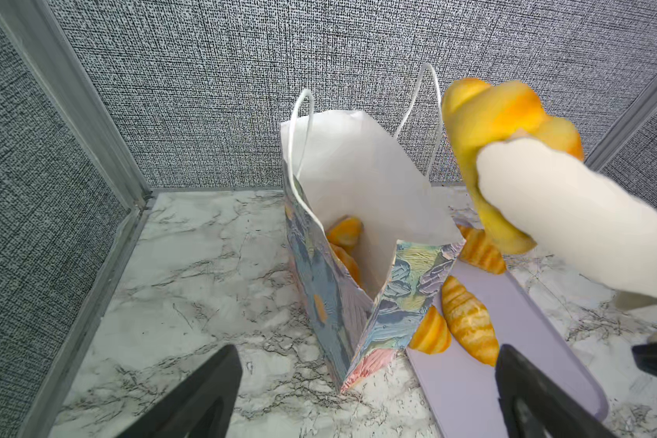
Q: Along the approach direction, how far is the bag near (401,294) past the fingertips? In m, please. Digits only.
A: 0.138
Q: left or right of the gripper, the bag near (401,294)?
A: right
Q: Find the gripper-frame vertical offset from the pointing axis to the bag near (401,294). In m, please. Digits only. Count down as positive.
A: 0.101
